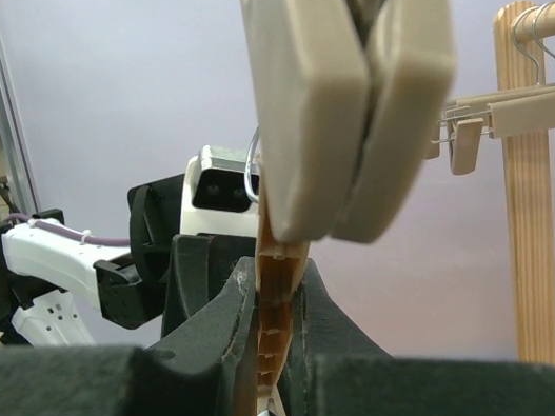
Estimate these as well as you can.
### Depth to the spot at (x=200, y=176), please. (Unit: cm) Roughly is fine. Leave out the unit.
30

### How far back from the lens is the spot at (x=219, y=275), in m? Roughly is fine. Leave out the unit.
0.29

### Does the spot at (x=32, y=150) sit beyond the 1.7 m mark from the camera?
no

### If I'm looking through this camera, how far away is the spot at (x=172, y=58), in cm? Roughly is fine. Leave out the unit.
74

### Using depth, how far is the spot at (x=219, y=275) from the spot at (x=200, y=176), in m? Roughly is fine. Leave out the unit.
0.07

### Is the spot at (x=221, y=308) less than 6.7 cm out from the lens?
no

